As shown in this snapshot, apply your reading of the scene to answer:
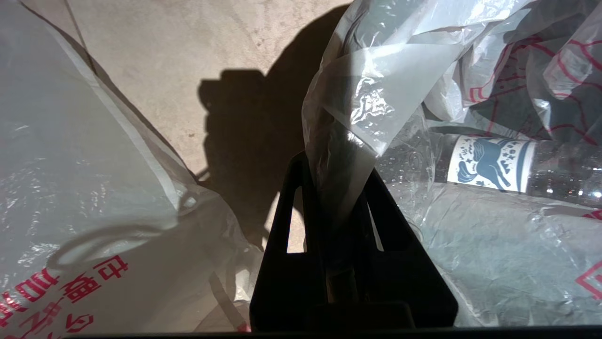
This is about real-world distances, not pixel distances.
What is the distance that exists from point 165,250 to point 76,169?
0.10 meters

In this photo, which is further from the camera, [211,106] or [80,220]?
[211,106]

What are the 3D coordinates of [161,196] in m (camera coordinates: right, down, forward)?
(-0.125, 0.023, 0.279)

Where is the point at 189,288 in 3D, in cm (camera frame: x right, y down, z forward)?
(-10.5, 11.3, 29.3)

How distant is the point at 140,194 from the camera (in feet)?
0.88

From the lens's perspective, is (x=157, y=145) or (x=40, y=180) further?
(x=157, y=145)

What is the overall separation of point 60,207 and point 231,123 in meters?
0.18

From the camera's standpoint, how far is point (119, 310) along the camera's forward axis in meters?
0.27

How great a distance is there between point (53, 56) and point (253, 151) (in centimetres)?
20.4

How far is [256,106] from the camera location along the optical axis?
0.35 metres

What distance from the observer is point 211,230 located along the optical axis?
1.000ft

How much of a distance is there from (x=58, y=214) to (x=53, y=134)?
0.219 ft

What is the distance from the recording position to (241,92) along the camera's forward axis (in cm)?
34.6

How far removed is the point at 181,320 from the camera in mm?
288

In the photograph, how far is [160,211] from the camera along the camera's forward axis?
0.907 ft

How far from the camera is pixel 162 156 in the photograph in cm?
30.9

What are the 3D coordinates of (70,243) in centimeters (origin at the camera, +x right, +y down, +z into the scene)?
(-17.6, 5.6, 23.6)

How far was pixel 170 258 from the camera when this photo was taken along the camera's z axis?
0.28 metres

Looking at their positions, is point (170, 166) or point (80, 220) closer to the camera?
point (80, 220)

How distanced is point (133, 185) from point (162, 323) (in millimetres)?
132

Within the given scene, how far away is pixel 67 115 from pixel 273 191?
0.692 feet
